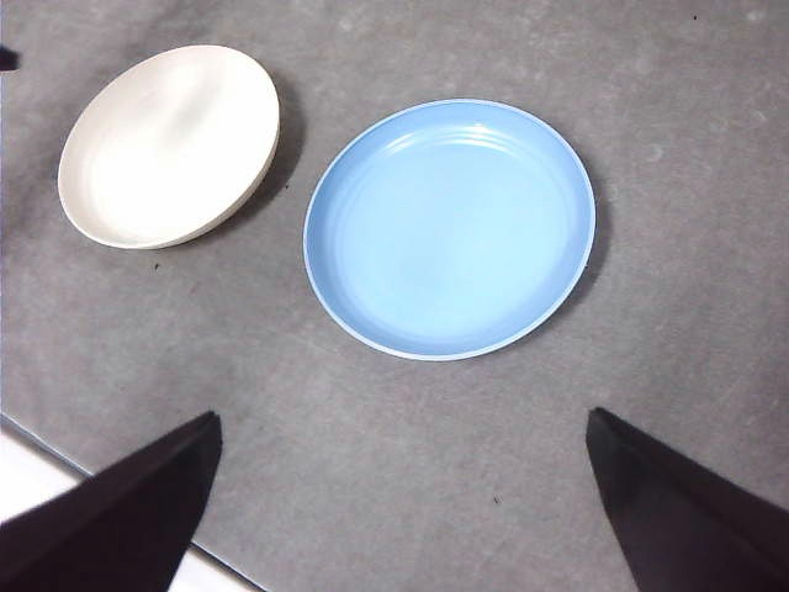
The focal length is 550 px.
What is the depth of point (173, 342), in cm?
41.9
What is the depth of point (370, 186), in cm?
42.3
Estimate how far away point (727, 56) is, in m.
0.409
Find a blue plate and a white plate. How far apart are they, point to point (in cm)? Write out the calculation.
Blue plate: pixel (450, 227), depth ≈ 40.0 cm
White plate: pixel (167, 141), depth ≈ 49.7 cm
Gap across the image ≈ 26.0 cm
Depth gap = 49.7 - 40.0 = 9.7 cm
Straight-line distance = √(gap across the image² + depth gap²) = √(26.0² + 9.7²) = 27.8 cm
